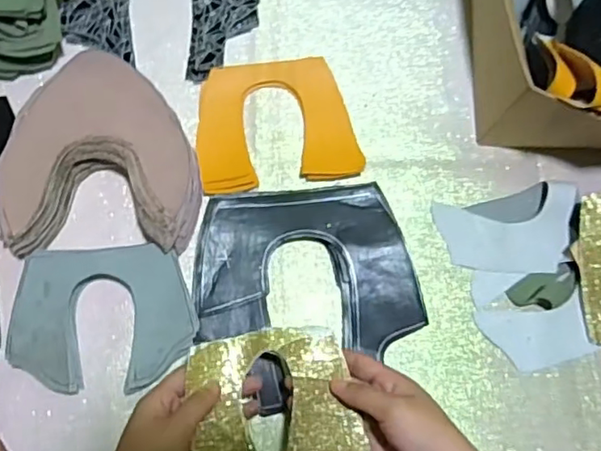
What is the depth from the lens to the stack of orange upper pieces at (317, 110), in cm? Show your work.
Edge pixels: (195, 145), (352, 124)
Real size across the line of sight ≈ 15.1 cm
Size in the image = √((352 − 195)² + (145 − 124)²) = 158 px
Focal length ≈ 590 px
Distance from the camera = focal length × real size ÷ size in the image = 590 × 15.1 ÷ 158 = 56.4 cm
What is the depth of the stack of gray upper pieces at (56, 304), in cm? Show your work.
Edge pixels: (8, 322), (196, 322)
Real size across the line of sight ≈ 16.2 cm
Size in the image = 196 − 8 = 188 px
Distance from the camera = focal length × real size ÷ size in the image = 590 × 16.2 ÷ 188 = 50.8 cm
